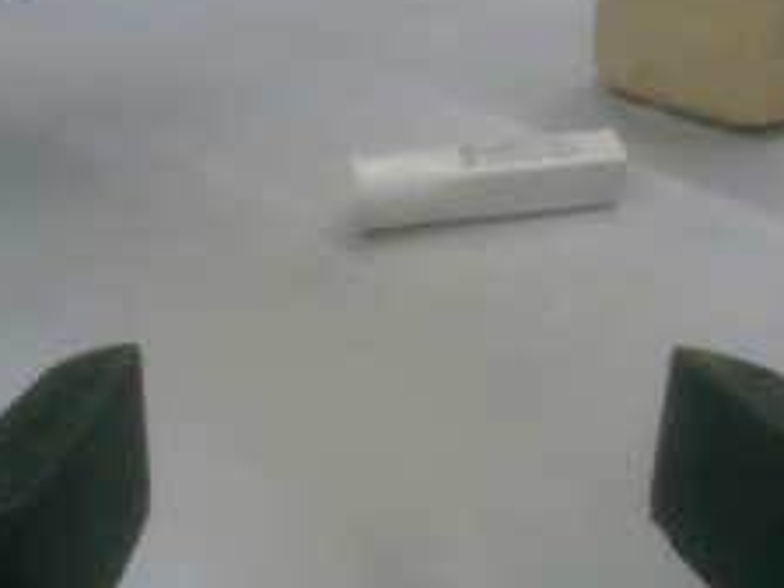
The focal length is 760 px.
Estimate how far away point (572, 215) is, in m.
0.26
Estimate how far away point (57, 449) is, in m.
0.07
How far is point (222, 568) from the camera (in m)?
0.18
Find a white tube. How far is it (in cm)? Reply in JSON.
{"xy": [491, 176], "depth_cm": 24.5}
